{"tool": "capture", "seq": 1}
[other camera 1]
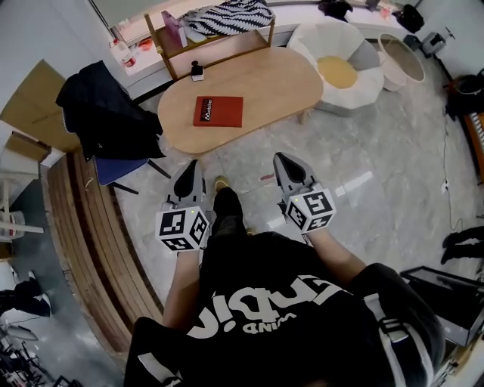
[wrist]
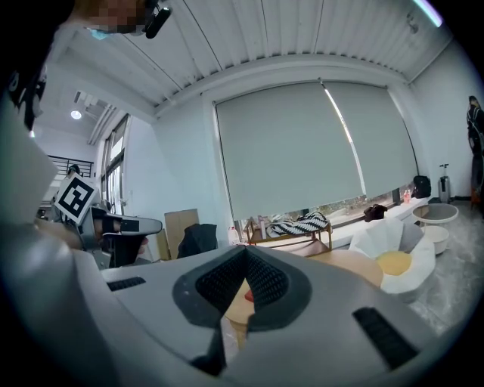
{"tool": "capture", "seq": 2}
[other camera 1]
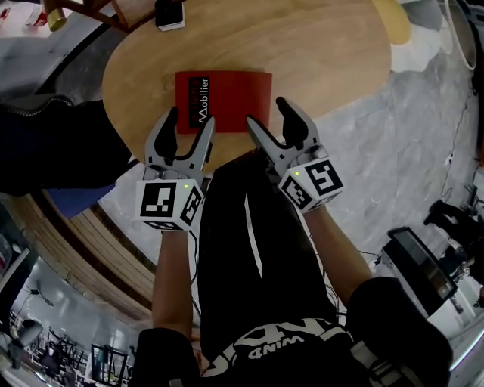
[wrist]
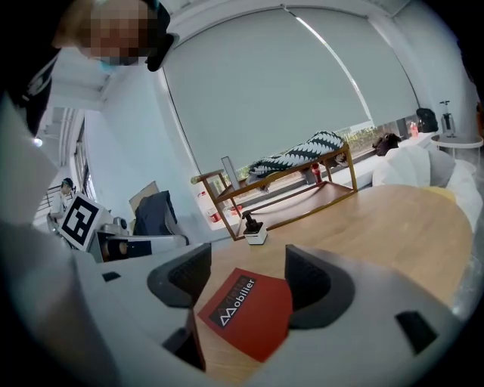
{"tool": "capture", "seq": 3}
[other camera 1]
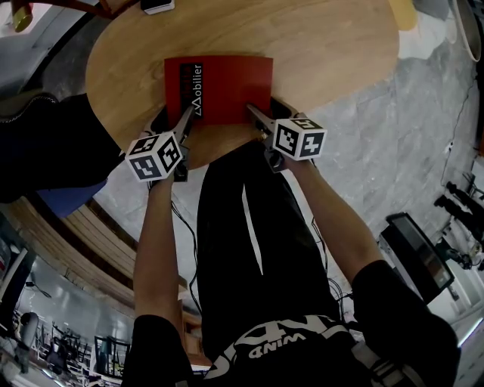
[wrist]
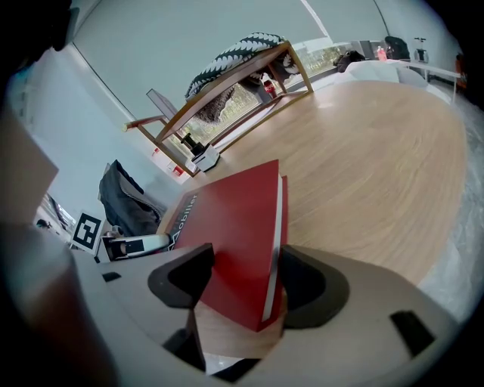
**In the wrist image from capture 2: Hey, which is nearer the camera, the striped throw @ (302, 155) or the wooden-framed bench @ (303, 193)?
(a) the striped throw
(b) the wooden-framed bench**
a

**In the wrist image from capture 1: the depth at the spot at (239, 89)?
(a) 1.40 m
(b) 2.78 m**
a

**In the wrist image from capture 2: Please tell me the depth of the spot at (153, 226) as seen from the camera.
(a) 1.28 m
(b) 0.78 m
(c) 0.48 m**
c

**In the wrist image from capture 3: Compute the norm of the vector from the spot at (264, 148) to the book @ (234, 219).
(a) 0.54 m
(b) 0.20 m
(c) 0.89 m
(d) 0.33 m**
b

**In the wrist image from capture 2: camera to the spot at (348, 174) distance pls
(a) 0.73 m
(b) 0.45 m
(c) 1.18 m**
a

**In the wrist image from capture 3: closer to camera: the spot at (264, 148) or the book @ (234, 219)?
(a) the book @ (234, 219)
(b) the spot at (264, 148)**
a

